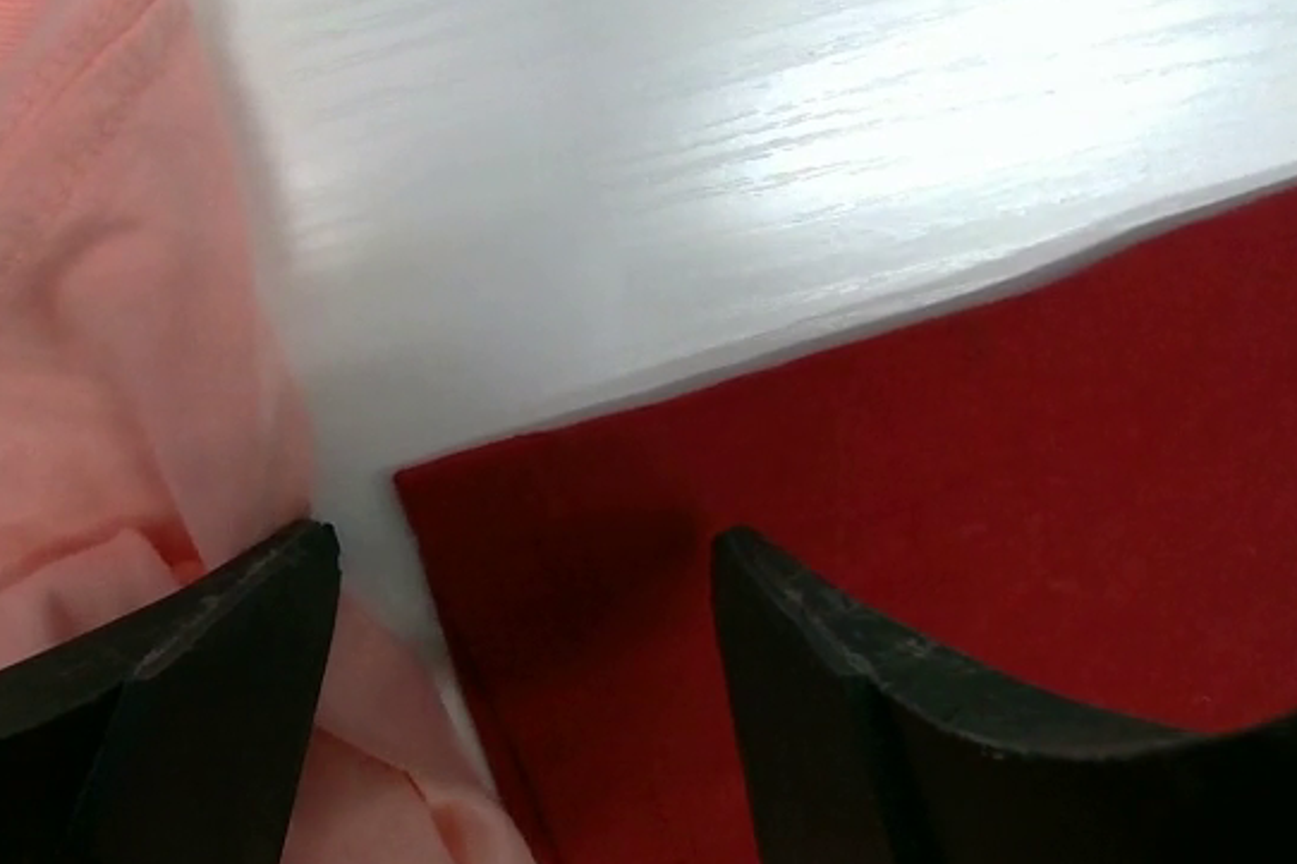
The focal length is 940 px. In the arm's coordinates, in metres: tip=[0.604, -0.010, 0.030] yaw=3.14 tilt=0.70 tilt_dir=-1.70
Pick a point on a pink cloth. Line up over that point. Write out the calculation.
Pink cloth: pixel (41, 422)
Where the gripper would land: (511, 523)
Offset right in the picture ≈ -0.065 m
Offset up in the picture ≈ 0.022 m
Picture right, in the arm's axes = (cos(yaw), sin(yaw)) = (cos(3.14), sin(3.14)) = (-1.000, 0.002)
Picture up, in the arm's axes = (-sin(yaw), cos(yaw)) = (-0.002, -1.000)
Move = offset right × picture right + offset up × picture up = -0.065 × (-1.000, 0.002) + 0.022 × (-0.002, -1.000) = (0.065, -0.022) m
New position = tip + move = (0.604, -0.010) + (0.065, -0.022) = (0.669, -0.032) m
Length of the move = √(0.065² + (-0.022)²) = 0.069 m
Already lined up (within 0.02 m)? 0.069 ≥ 0.02, so no
